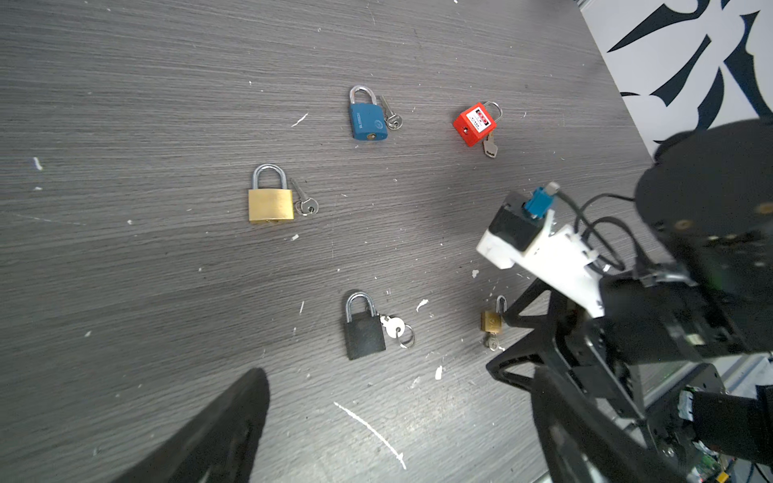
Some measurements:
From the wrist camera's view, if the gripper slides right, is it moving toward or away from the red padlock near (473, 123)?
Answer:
Toward
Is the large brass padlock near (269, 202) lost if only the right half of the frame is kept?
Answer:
Yes
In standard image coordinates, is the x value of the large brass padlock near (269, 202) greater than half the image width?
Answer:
No
